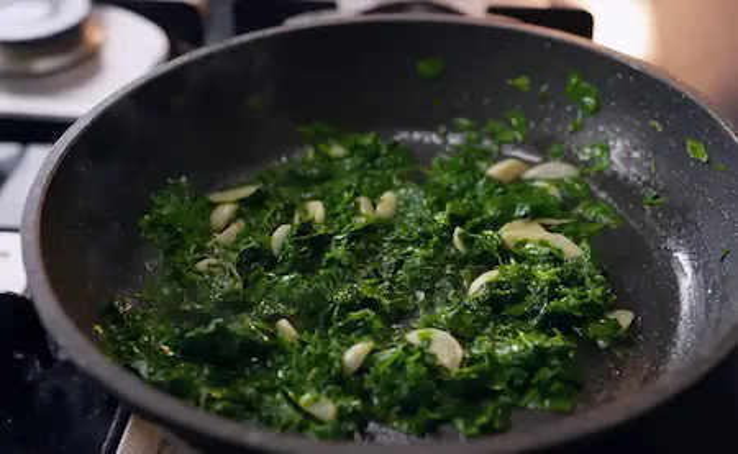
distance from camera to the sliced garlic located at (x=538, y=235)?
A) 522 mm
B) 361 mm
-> A
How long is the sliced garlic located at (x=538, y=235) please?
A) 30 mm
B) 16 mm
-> A
